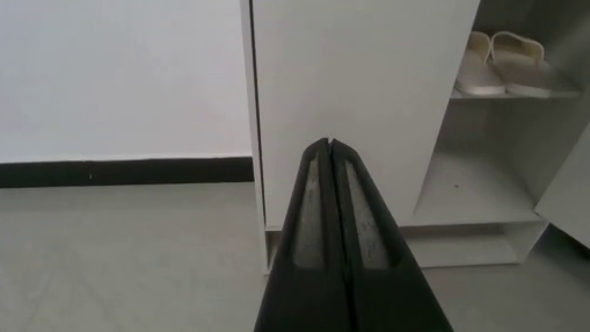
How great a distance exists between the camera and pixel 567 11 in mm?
618

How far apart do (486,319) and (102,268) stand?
0.75m

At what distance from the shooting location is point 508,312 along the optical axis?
2.303 feet

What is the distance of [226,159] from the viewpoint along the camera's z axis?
0.89 m

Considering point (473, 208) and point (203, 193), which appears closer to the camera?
point (473, 208)

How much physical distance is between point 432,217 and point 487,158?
222 millimetres

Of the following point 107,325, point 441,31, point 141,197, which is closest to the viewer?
point 441,31

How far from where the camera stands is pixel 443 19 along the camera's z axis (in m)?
0.42

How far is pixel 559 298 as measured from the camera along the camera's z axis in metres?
0.72

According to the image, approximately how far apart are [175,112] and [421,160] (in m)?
0.52

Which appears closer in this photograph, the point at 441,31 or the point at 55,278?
the point at 441,31

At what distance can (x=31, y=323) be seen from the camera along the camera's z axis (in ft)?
2.25

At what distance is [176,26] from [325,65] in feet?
1.26

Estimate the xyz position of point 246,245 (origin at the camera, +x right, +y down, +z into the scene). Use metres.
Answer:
(-0.103, 0.168, 0.805)

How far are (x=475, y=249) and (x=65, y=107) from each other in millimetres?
902

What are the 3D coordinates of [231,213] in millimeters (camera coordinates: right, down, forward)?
(-145, 107, 867)

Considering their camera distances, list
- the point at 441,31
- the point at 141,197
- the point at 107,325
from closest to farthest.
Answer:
the point at 441,31 < the point at 107,325 < the point at 141,197

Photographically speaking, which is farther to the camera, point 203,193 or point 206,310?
point 203,193

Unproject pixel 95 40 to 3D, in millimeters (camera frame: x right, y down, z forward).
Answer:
(-372, -235, 711)

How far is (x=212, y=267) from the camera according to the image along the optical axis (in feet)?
2.52

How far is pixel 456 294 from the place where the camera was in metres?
0.73

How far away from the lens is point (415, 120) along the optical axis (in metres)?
0.51

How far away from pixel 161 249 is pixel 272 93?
1.626 feet
